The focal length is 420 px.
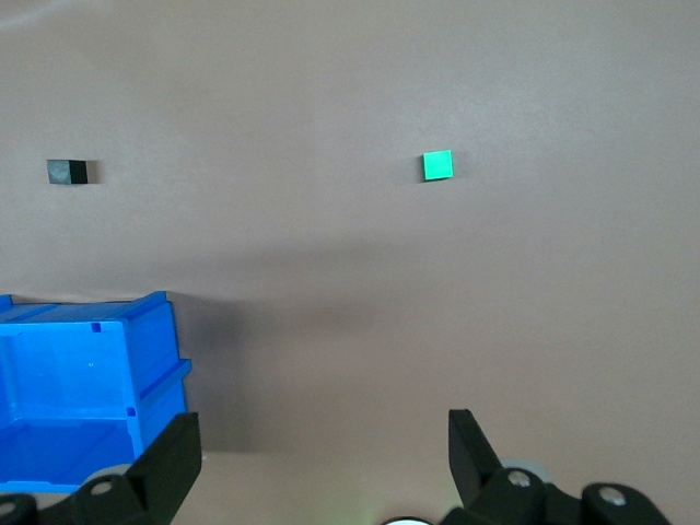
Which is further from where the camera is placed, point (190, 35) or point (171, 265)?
point (171, 265)

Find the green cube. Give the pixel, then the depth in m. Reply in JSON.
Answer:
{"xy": [438, 166], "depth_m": 0.565}

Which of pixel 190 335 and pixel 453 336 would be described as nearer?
pixel 453 336

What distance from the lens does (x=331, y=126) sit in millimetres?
592

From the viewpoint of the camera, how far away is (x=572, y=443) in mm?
642

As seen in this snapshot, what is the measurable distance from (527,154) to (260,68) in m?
0.39

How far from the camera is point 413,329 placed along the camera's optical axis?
63.7 centimetres

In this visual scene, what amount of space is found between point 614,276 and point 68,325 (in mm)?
728

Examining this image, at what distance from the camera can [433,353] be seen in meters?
0.64

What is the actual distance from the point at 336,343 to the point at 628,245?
43.8cm

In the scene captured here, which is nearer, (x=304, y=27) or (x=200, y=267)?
(x=304, y=27)

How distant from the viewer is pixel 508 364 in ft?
2.07

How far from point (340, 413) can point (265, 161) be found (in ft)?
1.35

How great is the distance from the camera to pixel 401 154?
0.59 metres

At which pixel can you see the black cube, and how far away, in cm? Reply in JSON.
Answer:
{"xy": [67, 171], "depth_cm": 61.7}

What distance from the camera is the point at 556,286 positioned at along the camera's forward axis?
59.9 cm

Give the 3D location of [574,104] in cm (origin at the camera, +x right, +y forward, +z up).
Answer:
(29.1, 55.0, 20.9)

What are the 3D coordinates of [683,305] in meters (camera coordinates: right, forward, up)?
(0.459, 0.583, -0.058)

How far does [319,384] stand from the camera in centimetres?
67.4
